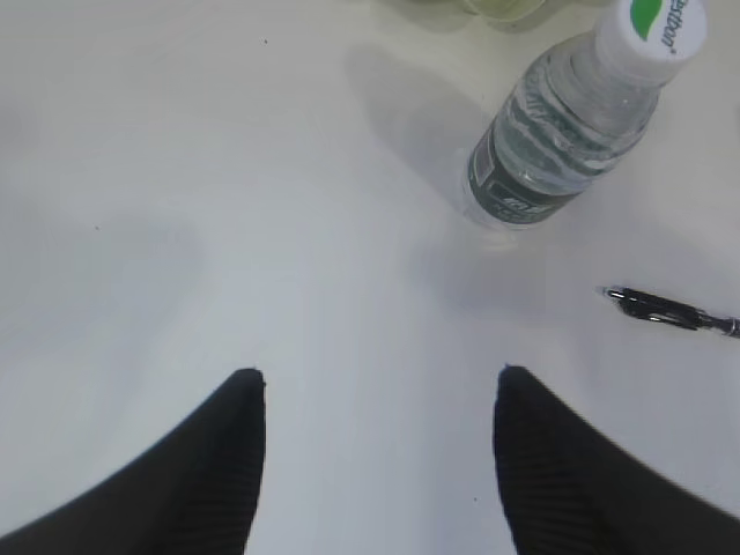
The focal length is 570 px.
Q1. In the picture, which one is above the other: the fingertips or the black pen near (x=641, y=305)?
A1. the black pen near (x=641, y=305)

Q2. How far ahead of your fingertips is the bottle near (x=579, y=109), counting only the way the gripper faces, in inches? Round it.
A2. 5 in

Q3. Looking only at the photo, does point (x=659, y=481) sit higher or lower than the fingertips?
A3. lower

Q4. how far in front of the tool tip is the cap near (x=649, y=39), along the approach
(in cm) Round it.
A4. 10 cm

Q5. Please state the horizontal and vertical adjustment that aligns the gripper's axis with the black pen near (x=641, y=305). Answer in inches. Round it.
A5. 6 in right; 3 in down

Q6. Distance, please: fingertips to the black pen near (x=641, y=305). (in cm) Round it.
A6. 27 cm

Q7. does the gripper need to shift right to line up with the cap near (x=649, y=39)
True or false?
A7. true

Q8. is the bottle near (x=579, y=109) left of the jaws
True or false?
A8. false

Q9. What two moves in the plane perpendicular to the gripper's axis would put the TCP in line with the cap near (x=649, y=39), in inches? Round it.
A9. 3 in right; 3 in up

